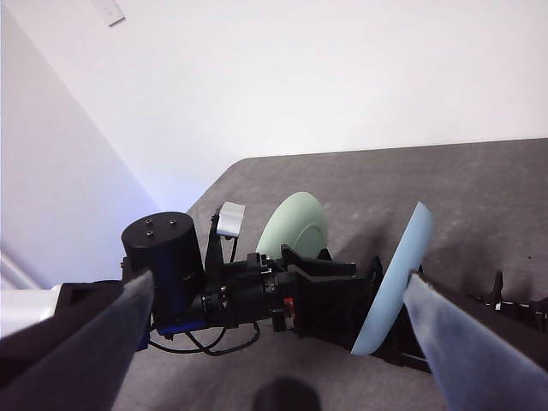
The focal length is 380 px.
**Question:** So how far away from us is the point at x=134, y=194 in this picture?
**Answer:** around 1630 mm

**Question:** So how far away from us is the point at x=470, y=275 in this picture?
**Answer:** around 552 mm

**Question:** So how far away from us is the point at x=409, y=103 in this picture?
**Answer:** around 813 mm

